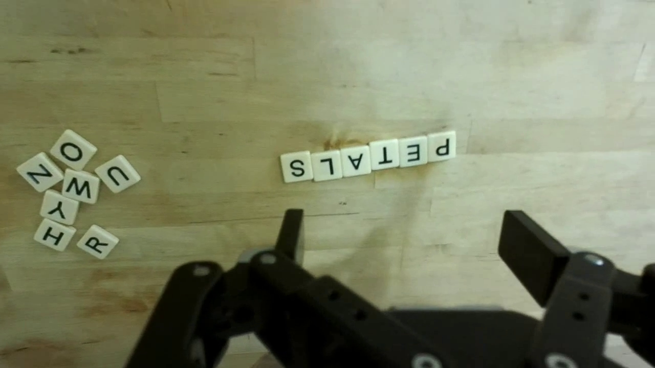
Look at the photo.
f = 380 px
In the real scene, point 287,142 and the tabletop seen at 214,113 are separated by 4.6 cm, point to point.
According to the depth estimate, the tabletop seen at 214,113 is 22.2 cm from the camera.
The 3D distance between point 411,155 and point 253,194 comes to 10.6 cm.
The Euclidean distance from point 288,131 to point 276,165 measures 2.4 cm.
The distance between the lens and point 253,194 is 24.5 cm.
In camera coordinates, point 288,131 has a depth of 23.1 cm.
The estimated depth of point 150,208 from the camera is 24.1 cm.
